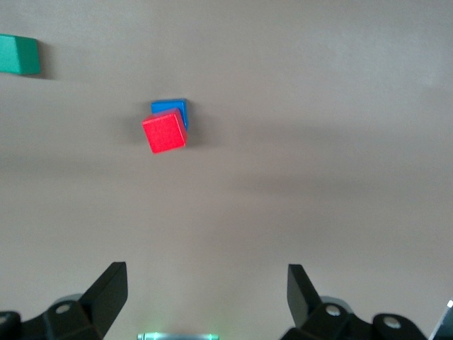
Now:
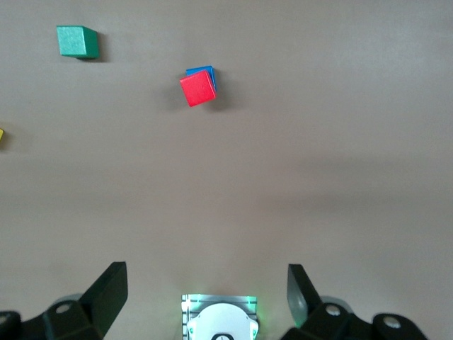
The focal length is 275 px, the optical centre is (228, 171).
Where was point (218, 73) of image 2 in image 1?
[191, 105]
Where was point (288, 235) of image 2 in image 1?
[257, 277]
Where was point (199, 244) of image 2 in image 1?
[159, 284]
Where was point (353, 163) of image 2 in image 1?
[332, 210]
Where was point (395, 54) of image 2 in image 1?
[389, 102]
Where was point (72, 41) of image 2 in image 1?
[2, 55]
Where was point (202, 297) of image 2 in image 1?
[160, 335]
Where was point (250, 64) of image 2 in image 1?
[229, 98]
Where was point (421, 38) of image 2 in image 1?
[417, 88]
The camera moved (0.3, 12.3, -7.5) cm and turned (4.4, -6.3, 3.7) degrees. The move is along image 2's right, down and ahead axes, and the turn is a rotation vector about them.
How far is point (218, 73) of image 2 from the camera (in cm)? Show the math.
Match in image 1: (191, 105)
Lens distortion: small
With the camera's turn undone = (191, 105) rotated by (-4.4, 6.3, -3.7) degrees = (218, 129)
Disparity in y = 129 - 73 = 56 px
Pixels from centre = 129 - 171 = -42 px
Depth = (focal length * move down - pixels from centre * move ahead) / disparity = (275 * 12.3 - (-42) * (-7.5)) / 56 = (3382.5 - 315) / 56 = 3067.5 / 56 = 54.8 cm
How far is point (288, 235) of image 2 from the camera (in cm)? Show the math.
Match in image 1: (257, 277)
Lens distortion: small
With the camera's turn undone = (257, 277) rotated by (-4.4, 6.3, -3.7) degrees = (297, 301)
Disparity in y = 301 - 235 = 66 px
Pixels from centre = 301 - 171 = 130 px
Depth = (focal length * move down - pixels from centre * move ahead) / disparity = (275 * 12.3 - 130 * (-7.5)) / 66 = (3382.5 - (-975)) / 66 = 4357.5 / 66 = 66.0 cm
